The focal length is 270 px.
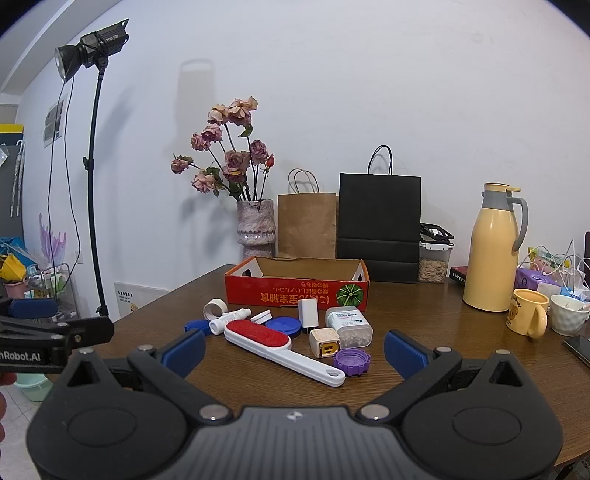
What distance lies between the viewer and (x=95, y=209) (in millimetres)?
1232

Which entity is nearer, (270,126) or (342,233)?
(342,233)

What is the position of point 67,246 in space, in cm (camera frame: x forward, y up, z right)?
(137.8, 13.4, -155.7)

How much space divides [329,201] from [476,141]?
1.932 ft

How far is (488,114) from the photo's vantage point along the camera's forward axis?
2.276 ft

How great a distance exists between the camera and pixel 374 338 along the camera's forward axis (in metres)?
0.48

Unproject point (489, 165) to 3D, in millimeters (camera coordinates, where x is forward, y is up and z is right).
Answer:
(743, 359, 687)

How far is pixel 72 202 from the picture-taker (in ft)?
4.21

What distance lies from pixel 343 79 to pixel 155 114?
851mm

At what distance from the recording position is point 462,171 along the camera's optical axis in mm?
781

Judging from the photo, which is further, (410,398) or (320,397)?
(320,397)

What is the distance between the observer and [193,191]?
1049 millimetres

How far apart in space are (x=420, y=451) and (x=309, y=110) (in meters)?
1.01

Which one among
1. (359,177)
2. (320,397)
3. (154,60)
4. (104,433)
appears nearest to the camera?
(104,433)

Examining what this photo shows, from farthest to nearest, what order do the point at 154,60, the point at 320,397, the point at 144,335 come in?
the point at 154,60 → the point at 144,335 → the point at 320,397

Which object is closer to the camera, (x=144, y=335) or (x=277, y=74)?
(x=144, y=335)

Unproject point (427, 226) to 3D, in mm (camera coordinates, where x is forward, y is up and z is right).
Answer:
(800, 128, 421)

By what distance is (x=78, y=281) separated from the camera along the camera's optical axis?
1.42m

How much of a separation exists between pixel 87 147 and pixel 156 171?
0.67 metres

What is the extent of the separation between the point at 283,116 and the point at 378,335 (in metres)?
0.81

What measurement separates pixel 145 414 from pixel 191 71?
1.33 metres

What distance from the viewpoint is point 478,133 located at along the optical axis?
727 millimetres

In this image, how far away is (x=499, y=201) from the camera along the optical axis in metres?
0.51
